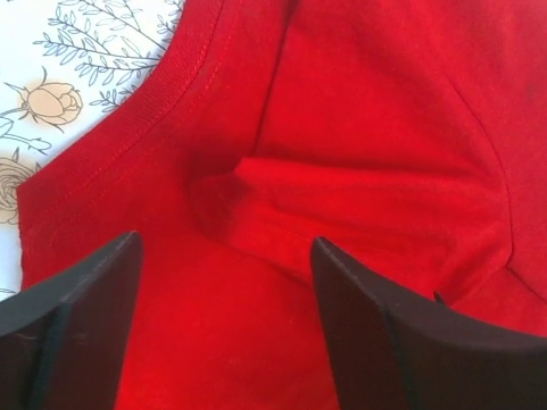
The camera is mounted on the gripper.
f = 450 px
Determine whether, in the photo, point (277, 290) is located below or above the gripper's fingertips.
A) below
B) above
A)
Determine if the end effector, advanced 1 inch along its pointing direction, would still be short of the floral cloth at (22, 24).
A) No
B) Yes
B)
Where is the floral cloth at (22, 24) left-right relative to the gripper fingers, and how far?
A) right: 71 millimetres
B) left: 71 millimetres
B)
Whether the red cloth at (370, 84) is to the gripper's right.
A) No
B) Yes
B)
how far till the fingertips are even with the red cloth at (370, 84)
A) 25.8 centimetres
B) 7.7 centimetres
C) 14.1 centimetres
B)
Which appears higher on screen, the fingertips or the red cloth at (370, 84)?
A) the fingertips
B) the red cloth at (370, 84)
B)
